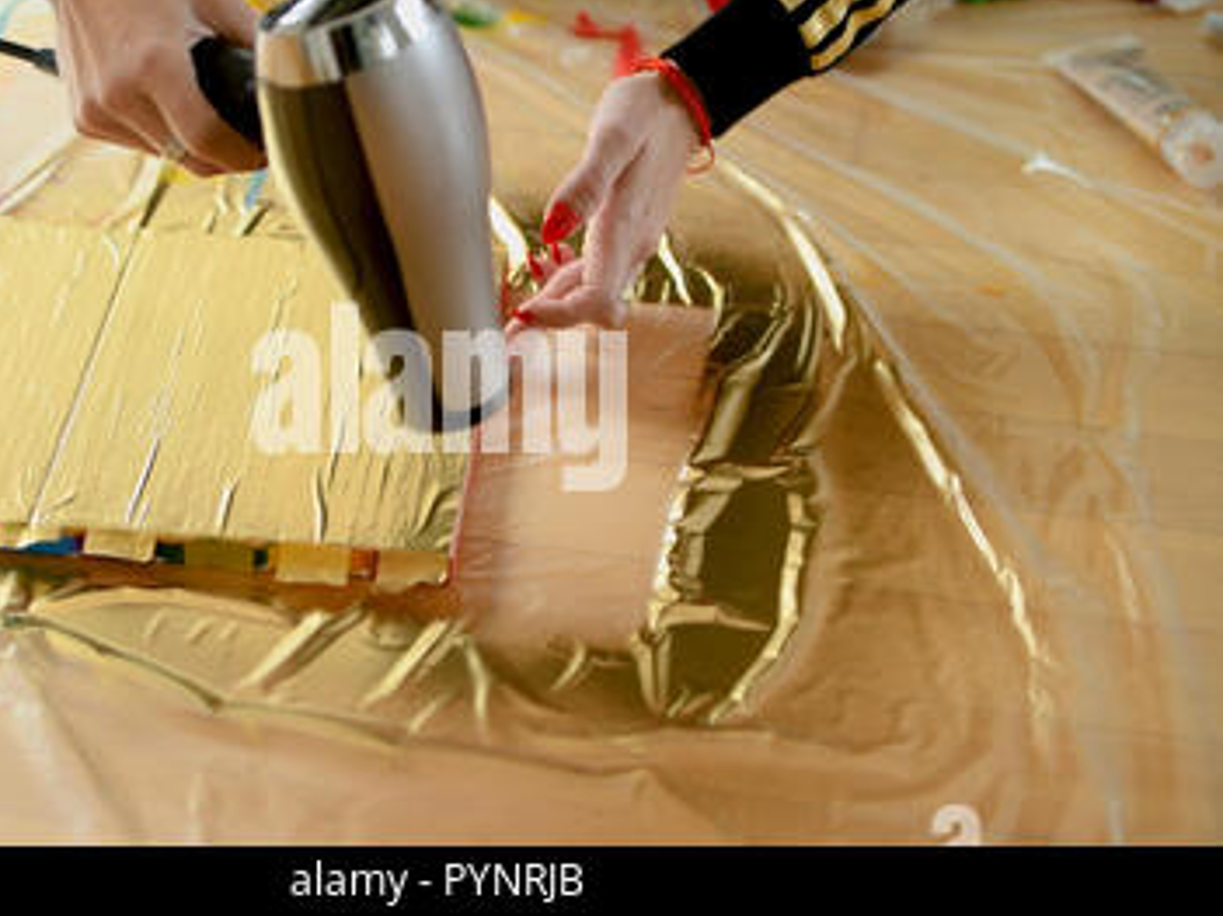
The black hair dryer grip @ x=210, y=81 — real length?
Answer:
11 centimeters end to end.
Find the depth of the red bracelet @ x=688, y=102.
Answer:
Looks like 136 centimeters.
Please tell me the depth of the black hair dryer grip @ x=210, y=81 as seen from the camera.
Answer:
Approximately 126 centimeters.
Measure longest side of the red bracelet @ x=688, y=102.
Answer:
I'd say 6 centimeters.
